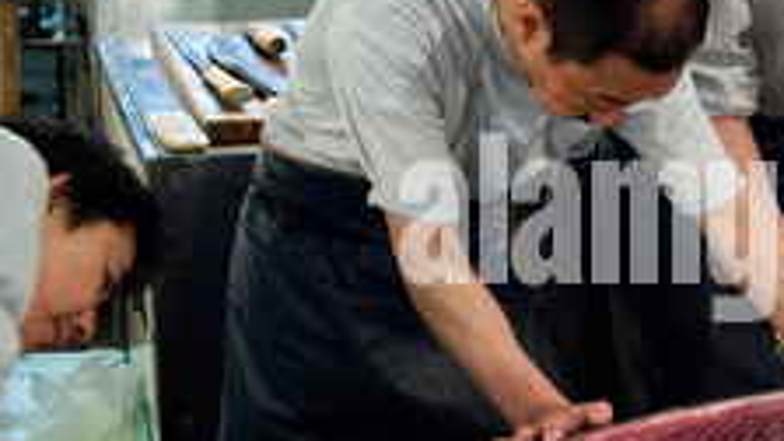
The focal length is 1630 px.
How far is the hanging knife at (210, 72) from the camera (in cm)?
369.5
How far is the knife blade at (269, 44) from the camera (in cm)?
410.7
